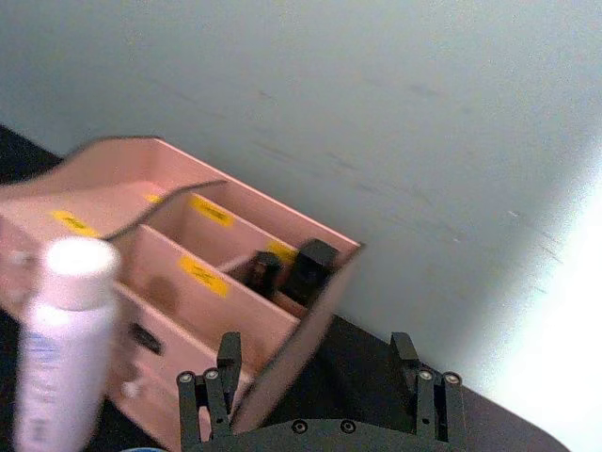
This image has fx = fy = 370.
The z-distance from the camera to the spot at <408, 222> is 43 centimetres.
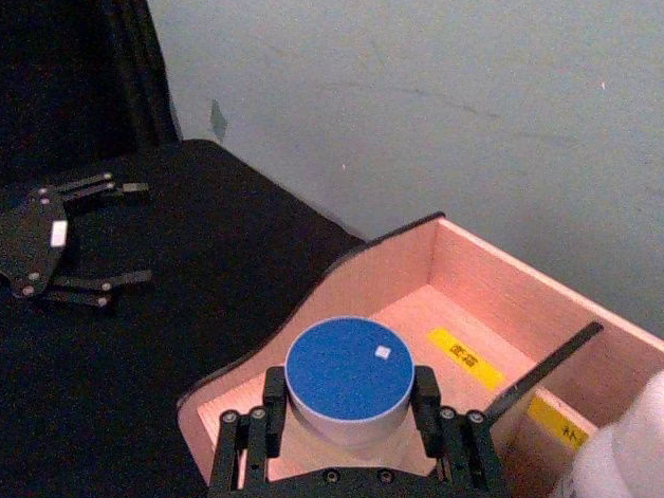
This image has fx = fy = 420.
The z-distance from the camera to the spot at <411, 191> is 40 centimetres.
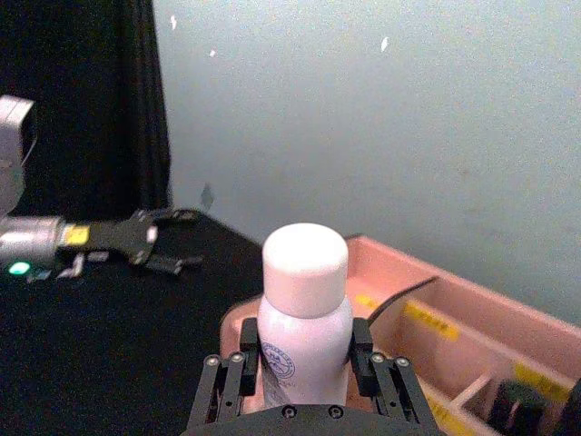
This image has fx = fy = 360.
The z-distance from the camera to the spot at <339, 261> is 13 centimetres.
